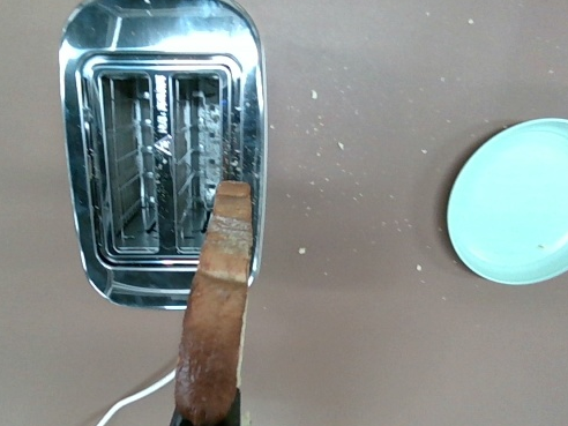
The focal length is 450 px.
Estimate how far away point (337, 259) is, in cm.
56.3
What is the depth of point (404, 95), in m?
0.500
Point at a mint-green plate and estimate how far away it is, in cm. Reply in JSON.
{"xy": [527, 193], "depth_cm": 53.0}
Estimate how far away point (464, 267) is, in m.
0.567
